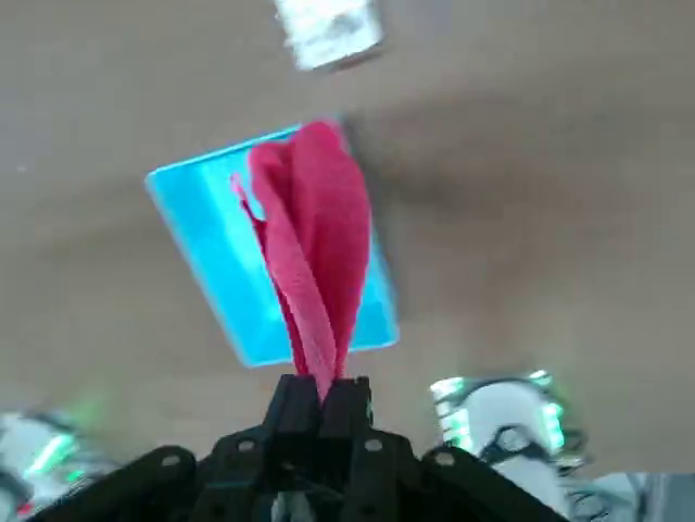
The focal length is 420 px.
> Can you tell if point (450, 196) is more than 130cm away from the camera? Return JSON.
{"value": false}
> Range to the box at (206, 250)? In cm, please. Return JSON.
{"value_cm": 60.9}
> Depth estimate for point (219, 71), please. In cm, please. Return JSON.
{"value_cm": 54.4}
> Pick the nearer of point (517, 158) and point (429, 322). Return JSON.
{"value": "point (517, 158)"}
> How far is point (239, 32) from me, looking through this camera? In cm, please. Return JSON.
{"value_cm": 51.8}
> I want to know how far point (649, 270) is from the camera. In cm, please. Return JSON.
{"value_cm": 60.2}
